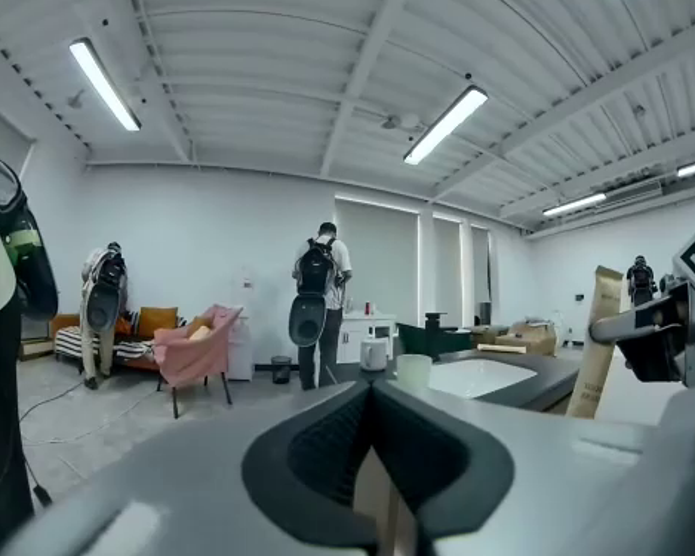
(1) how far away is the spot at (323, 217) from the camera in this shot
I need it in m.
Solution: roughly 3.30 m
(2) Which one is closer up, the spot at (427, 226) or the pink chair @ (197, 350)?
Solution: the pink chair @ (197, 350)
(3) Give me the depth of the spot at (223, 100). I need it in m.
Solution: roughly 1.83 m
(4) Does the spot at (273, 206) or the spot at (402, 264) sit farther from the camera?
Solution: the spot at (402, 264)
